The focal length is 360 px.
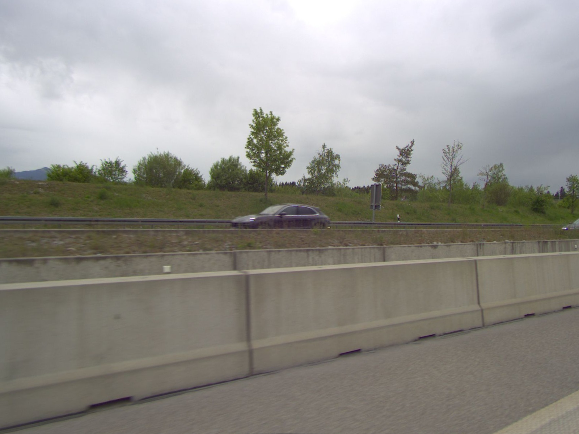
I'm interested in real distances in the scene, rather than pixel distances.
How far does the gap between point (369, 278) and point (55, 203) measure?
22.3 m

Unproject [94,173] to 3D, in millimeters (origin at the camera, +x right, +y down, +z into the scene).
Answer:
(-15597, -3338, 28533)

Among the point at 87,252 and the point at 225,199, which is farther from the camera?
the point at 225,199

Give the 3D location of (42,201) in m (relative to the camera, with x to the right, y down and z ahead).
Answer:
(-14.44, -0.87, 20.83)

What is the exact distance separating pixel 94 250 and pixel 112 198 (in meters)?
19.9

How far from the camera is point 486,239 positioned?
34.6 feet

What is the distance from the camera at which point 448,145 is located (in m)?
43.5

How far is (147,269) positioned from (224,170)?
1130 inches

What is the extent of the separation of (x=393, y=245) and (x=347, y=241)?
1048 mm

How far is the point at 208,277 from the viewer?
5700 mm

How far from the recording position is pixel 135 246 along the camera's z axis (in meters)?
5.98

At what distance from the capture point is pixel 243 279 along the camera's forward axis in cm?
604

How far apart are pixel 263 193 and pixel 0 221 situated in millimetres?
19618

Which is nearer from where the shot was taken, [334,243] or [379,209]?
[334,243]

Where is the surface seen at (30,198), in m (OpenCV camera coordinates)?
(-15.10, -1.05, 20.72)

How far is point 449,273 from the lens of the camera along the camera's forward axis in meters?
4.74

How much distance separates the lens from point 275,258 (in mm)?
6398

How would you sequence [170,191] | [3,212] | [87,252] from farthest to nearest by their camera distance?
[170,191] → [3,212] → [87,252]

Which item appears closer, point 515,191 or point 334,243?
point 334,243

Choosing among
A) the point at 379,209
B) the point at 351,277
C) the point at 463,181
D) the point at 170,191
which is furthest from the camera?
the point at 463,181

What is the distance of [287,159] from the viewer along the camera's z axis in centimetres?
2816

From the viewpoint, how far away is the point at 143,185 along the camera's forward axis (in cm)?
2679

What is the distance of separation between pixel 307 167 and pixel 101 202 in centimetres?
2298
